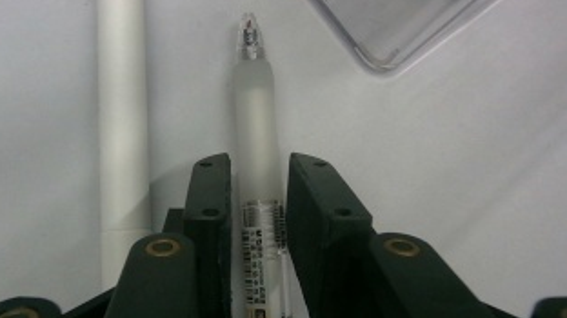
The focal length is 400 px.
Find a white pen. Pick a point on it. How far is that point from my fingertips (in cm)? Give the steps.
Where the fingertips would meet: at (266, 212), depth ≈ 11.2 cm
White pen: at (120, 104), depth ≈ 10.1 cm
Ahead = object depth - fingertip depth = 10.1 - 11.2 = -1.1 cm
Right of the fingertips ≈ -3.8 cm
Down from the fingertips ≈ -2.8 cm
Total distance = √(ahead² + right² + down²) = √((-1.1)² + (-3.8)² + (-2.8)²) = 4.8 cm
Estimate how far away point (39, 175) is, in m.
0.107
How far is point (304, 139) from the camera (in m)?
0.117
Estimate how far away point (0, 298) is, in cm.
10.2
